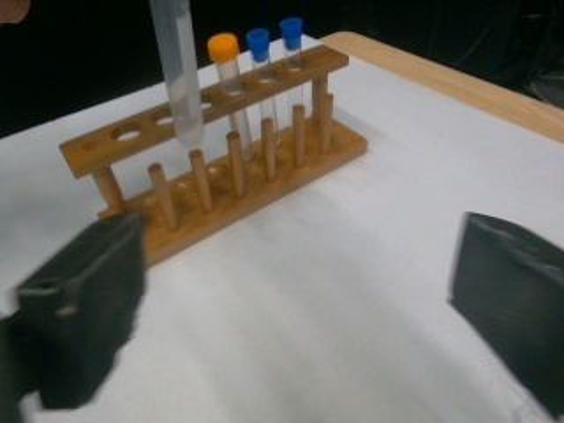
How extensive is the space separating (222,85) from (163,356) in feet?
0.647

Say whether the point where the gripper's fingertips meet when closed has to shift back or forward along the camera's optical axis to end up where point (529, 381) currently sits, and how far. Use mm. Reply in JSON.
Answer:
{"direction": "back", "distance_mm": 40}

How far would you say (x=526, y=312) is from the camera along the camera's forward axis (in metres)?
0.072

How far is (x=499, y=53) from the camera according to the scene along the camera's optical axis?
55.57 inches

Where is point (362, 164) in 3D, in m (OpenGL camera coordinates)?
(0.074, 0.043, -0.361)

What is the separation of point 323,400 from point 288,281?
0.271 feet

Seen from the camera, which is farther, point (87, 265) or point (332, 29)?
point (332, 29)

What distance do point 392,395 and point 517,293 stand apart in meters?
0.168

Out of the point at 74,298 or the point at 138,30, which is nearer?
the point at 74,298

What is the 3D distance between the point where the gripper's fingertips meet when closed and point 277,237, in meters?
0.190

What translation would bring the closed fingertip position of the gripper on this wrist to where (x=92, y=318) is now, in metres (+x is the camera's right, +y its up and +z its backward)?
(-0.035, -0.012, 0.048)

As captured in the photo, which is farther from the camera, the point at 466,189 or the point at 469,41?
the point at 469,41

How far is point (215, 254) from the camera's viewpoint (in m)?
0.291

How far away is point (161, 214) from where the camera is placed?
0.302 meters

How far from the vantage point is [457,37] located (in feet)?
4.564

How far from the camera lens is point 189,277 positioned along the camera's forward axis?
0.277 meters

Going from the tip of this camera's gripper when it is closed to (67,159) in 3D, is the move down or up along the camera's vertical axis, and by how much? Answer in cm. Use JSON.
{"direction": "up", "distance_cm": 4.0}

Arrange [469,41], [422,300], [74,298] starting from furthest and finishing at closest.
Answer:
1. [469,41]
2. [422,300]
3. [74,298]

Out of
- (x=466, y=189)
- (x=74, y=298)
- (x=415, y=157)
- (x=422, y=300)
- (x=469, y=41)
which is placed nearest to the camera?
(x=74, y=298)

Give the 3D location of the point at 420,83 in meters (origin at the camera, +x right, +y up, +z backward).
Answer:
(0.178, 0.165, -0.504)

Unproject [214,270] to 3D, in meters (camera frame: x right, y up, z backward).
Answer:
(-0.050, -0.044, -0.281)

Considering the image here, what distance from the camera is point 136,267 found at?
8.2 centimetres

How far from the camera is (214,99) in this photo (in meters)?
0.291

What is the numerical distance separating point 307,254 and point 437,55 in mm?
1435

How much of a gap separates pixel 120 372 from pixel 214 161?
7.49 inches

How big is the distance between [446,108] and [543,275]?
39.6 cm

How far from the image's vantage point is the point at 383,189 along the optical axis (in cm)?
33.5
